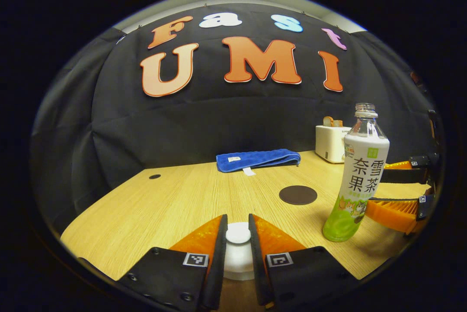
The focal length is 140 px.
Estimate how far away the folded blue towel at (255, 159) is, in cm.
59.4
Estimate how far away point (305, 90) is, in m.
0.54
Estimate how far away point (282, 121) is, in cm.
59.3
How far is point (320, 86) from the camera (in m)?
0.51
